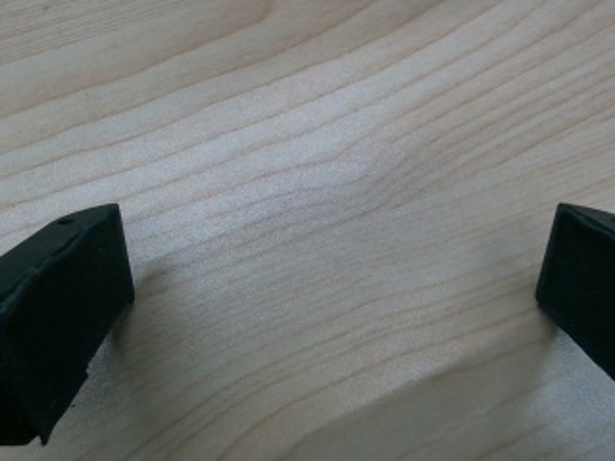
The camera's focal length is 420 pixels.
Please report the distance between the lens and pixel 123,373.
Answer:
89 mm.
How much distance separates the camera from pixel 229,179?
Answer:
106 mm.
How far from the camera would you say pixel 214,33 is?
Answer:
124 mm.
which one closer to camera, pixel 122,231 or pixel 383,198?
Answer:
Pixel 122,231.
